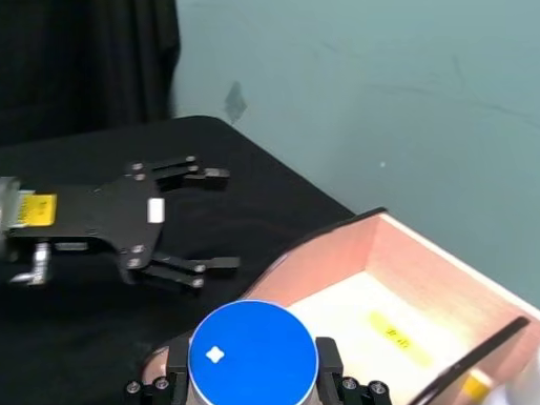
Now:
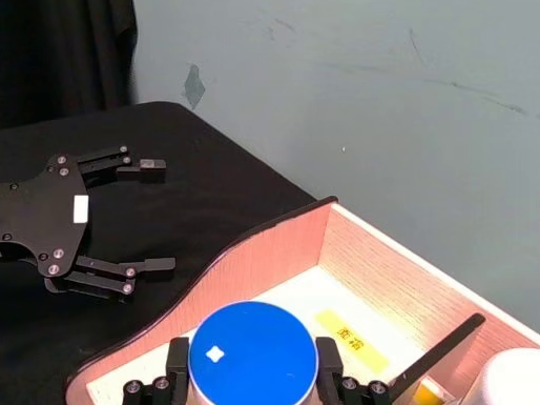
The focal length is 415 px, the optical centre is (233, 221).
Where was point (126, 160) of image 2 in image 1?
[193, 168]
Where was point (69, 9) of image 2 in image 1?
[119, 28]
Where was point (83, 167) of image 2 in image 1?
[157, 174]
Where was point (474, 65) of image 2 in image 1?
[515, 90]
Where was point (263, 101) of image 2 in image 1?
[303, 118]
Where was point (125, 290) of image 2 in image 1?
[195, 284]
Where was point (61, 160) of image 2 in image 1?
[137, 166]
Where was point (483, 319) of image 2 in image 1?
[527, 321]
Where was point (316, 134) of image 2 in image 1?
[356, 150]
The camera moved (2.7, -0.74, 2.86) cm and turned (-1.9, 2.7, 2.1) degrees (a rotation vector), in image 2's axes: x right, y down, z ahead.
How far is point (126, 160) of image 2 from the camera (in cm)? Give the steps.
Same point in image 1: (193, 168)
Lens distortion: small
Corrected for the turn = (193, 168) rotated by (1.9, -2.7, -2.1) degrees = (171, 155)
Disparity in x = 171 - 126 = 45 px
Pixels from centre = 171 - 233 = -62 px
Depth = (focal length * move right - pixels from centre * move ahead) / disparity = (415 * 2.7 - (-62) * 2.86) / 45 = (1120.5 - (-177.32)) / 45 = 1297.82 / 45 = 28.8 cm
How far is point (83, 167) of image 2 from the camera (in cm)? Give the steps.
Same point in image 1: (157, 174)
Lens distortion: small
Corrected for the turn = (157, 174) rotated by (1.9, -2.7, -2.1) degrees = (134, 163)
Disparity in x = 134 - 83 = 51 px
Pixels from centre = 134 - 233 = -99 px
Depth = (focal length * move right - pixels from centre * move ahead) / disparity = (415 * 2.7 - (-99) * 2.86) / 51 = (1120.5 - (-283.14)) / 51 = 1403.64 / 51 = 27.5 cm
